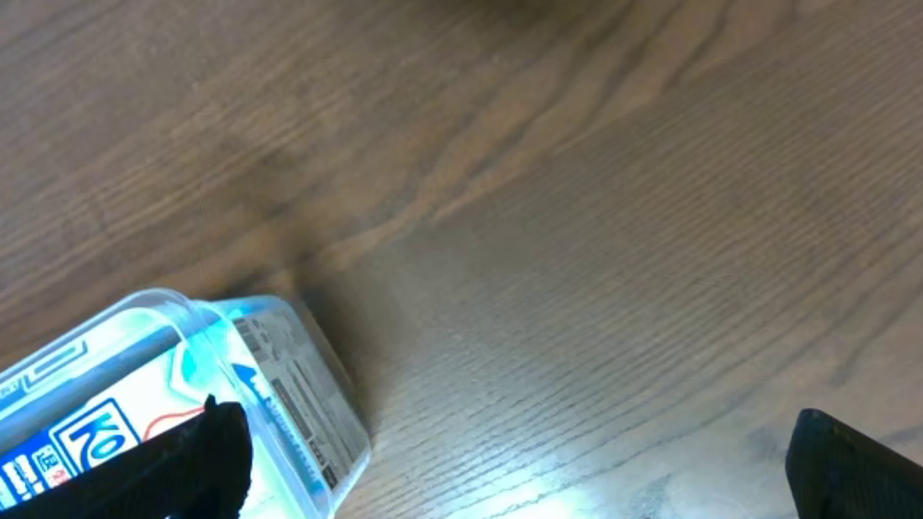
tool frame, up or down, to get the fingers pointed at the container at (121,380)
Down
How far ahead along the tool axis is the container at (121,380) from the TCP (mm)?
154 millimeters
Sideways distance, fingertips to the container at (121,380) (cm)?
Left: 20.6 centimeters
